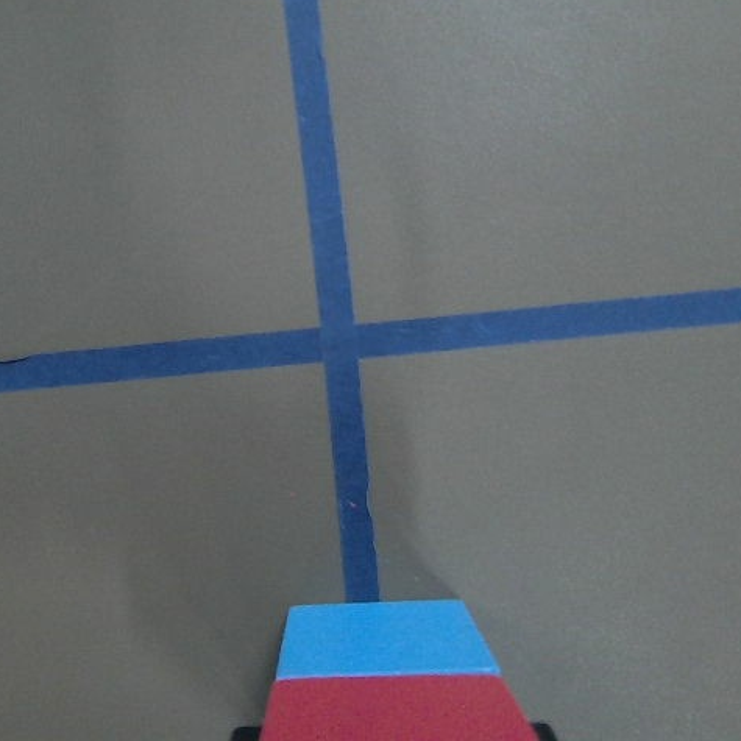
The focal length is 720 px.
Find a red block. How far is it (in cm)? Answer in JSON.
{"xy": [362, 709], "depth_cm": 14.4}
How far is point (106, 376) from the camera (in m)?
0.21
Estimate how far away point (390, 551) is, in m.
0.21
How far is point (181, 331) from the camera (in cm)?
21.1
